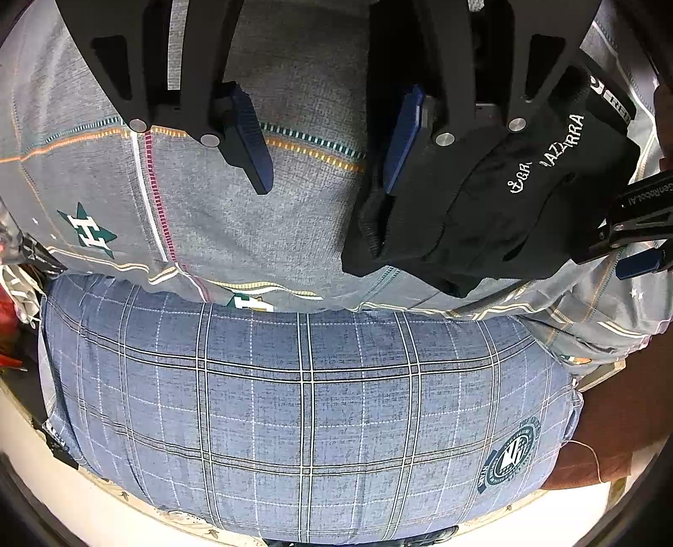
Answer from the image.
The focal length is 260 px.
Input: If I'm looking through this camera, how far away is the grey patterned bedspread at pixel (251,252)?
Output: The camera is 22.5 centimetres from the grey patterned bedspread at pixel (251,252).
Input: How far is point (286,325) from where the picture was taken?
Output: That's 36.6 centimetres.
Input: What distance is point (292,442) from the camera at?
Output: Point (292,442) sits about 29.5 centimetres away.
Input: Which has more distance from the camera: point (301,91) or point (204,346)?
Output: I'd go with point (204,346).
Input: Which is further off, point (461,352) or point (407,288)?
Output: Point (461,352) sits farther back.
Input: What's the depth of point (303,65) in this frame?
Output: Roughly 10.8 centimetres from the viewpoint.
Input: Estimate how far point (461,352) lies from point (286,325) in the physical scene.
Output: Best guess: 27.7 centimetres.
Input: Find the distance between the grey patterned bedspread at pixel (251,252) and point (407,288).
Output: Somewhere around 17.3 centimetres.
